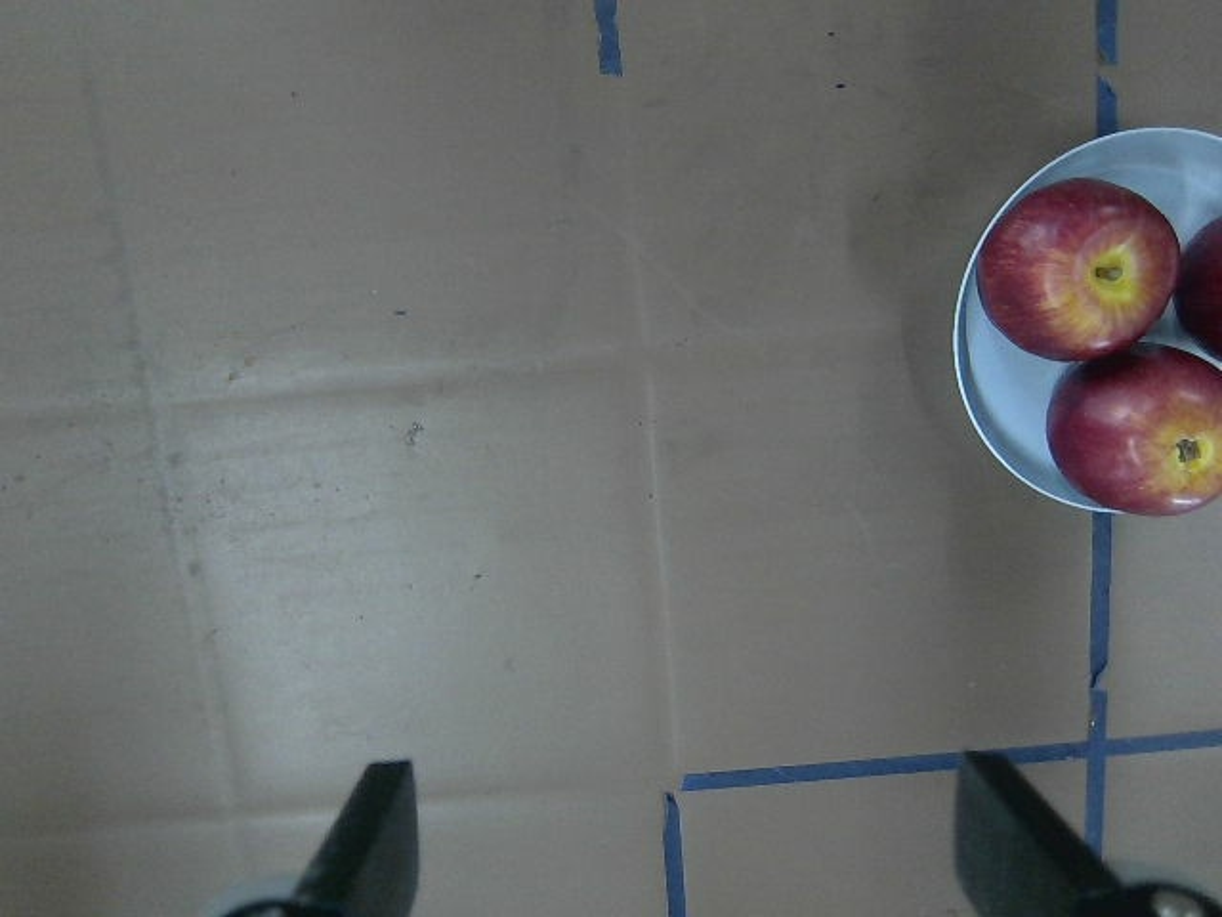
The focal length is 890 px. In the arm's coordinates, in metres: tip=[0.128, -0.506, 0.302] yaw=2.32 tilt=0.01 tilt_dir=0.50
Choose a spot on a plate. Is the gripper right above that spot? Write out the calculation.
Plate: at (1169, 163)
Spot straight below the gripper: (641, 498)
Offset right in the image ≈ 0.255 m
Offset up in the image ≈ 0.161 m
Image right, in the arm's axes = (cos(yaw), sin(yaw)) = (cos(2.32), sin(2.32)) = (-0.681, 0.732)
Image up, in the arm's axes = (-sin(yaw), cos(yaw)) = (-0.732, -0.681)
Move = offset right * image right + offset up * image up = 0.255 * (-0.681, 0.732) + 0.161 * (-0.732, -0.681) = (-0.292, 0.077) m
New position = tip + move = (0.128, -0.506) + (-0.292, 0.077) = (-0.164, -0.429) m
Distance to move = sqrt((-0.292)^2 + 0.077^2) = 0.302 m
Lined up (within 0.02 m)? 0.302 >= 0.02, so no
